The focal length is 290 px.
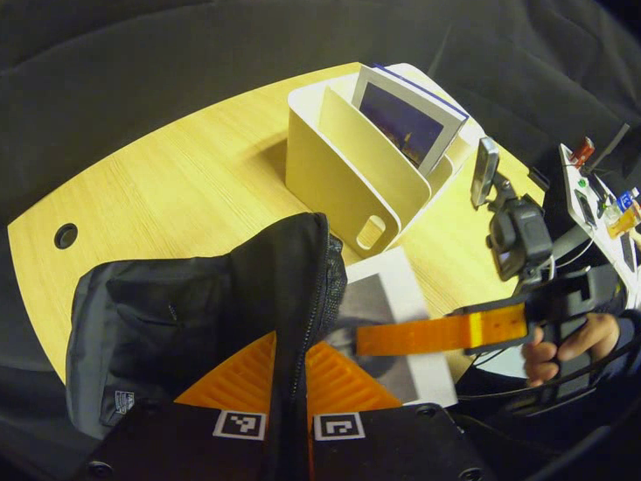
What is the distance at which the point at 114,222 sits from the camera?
0.379 meters

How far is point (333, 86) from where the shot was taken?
1.218 ft

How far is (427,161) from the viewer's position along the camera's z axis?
1.134 feet

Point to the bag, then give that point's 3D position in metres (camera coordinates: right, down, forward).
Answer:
(200, 318), at (-0.143, 0.110, 0.306)

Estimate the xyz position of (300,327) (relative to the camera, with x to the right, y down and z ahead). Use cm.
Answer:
(-0.9, 4.7, 12.8)

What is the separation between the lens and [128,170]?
43.0 centimetres

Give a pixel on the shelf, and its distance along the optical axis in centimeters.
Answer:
(354, 170), 30.9 centimeters

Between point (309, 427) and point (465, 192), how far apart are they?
58.7cm

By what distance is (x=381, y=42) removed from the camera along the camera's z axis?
0.667 metres

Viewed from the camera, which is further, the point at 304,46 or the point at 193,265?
the point at 304,46

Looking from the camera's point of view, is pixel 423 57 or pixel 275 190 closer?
pixel 275 190

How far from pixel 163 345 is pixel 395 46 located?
1082mm

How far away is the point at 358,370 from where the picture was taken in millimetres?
106

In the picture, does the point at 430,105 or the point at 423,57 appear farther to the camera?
the point at 423,57

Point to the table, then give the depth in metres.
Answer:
[166, 179], 0.435 metres

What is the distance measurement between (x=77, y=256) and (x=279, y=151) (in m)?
0.433

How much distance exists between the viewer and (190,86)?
438mm

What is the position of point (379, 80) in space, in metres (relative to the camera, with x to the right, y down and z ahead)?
(0.086, -0.241, 0.313)

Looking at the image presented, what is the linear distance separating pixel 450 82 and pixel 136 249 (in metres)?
1.232

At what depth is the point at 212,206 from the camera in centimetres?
42.5
